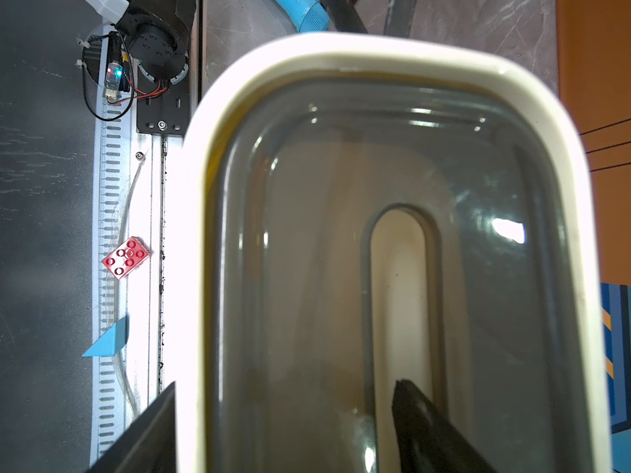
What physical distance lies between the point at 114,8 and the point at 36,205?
255mm

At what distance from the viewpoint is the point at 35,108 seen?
347 mm

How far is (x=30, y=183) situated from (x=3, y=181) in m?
0.029

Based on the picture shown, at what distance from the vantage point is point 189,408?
0.071 metres

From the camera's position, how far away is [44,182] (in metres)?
0.349

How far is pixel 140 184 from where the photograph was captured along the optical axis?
0.386 metres

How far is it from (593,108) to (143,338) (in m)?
0.902

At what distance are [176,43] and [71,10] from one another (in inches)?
8.27

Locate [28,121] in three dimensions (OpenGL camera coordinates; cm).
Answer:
(-38.0, 14.2, -34.4)

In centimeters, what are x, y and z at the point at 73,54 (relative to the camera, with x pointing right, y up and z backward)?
(-33.2, 23.3, -36.2)

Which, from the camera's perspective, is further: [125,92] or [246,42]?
[246,42]

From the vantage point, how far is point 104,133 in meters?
0.372

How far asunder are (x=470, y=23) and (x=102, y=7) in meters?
0.623

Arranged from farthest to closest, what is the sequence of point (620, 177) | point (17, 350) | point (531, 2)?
point (531, 2) > point (620, 177) > point (17, 350)

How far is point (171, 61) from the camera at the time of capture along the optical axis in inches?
13.76

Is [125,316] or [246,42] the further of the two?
[246,42]

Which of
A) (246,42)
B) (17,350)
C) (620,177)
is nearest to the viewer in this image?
(17,350)

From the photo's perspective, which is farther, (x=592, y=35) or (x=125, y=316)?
(x=592, y=35)

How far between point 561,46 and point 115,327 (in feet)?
3.176

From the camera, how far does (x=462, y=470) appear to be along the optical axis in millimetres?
65

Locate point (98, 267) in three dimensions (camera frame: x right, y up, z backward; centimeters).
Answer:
(-29.8, -3.9, -36.7)

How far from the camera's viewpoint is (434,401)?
113 millimetres

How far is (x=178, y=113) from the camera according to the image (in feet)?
1.309
